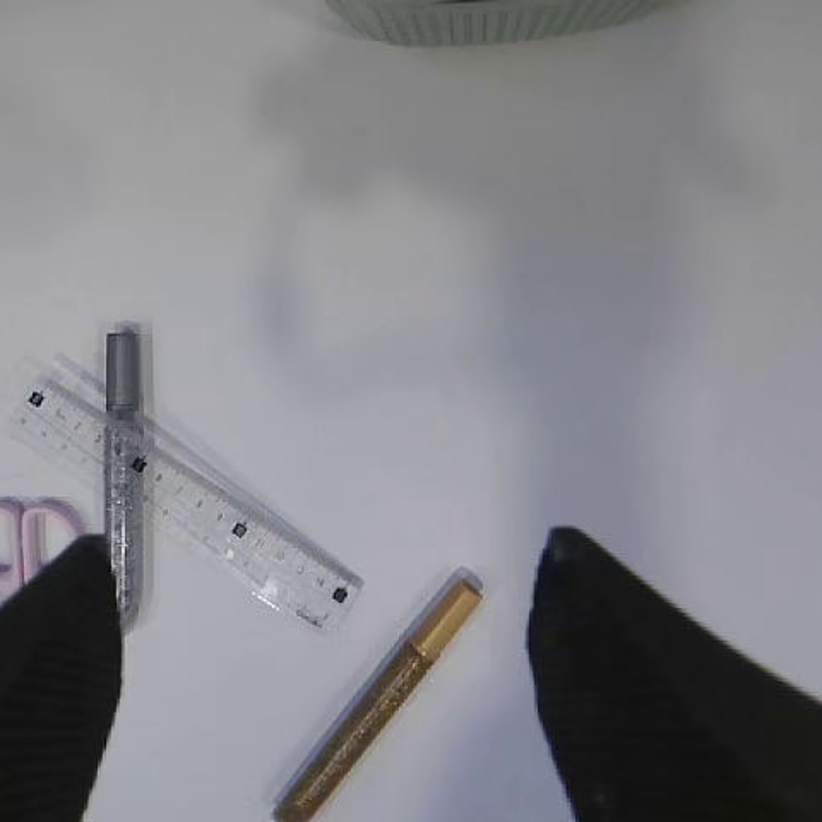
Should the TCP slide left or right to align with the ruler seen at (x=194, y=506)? left
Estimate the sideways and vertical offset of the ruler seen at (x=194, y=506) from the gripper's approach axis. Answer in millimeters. 50 mm left; 121 mm down
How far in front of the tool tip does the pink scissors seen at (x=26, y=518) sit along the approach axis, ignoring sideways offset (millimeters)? 214 mm
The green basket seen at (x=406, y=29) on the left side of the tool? no
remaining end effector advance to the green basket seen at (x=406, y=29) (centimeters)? 22.2 cm
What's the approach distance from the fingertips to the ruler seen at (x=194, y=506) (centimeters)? 20.0 cm
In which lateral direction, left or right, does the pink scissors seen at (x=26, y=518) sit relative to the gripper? left
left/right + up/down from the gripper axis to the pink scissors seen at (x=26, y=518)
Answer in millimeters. 125 mm left; 134 mm down
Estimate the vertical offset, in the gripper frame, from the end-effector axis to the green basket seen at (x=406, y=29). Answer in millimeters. 62 mm up
